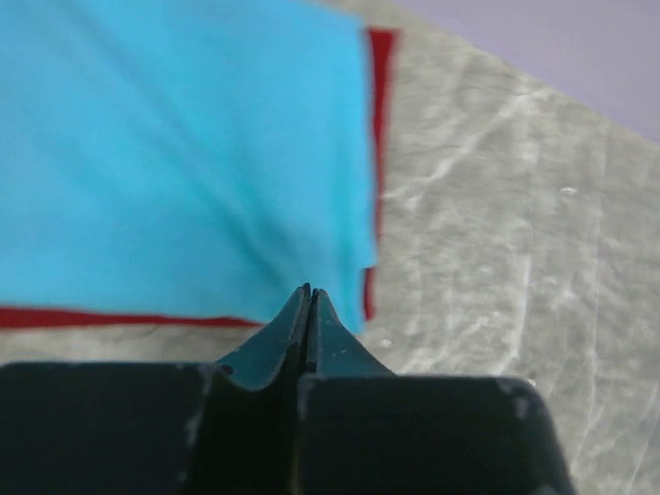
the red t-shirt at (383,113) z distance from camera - 31.3 centimeters.
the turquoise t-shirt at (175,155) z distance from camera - 23.4 centimeters.
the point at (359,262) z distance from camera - 29.3 centimeters.
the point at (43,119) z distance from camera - 22.0 centimeters.
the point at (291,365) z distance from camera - 7.9 centimeters.
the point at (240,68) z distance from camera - 24.3 centimeters.
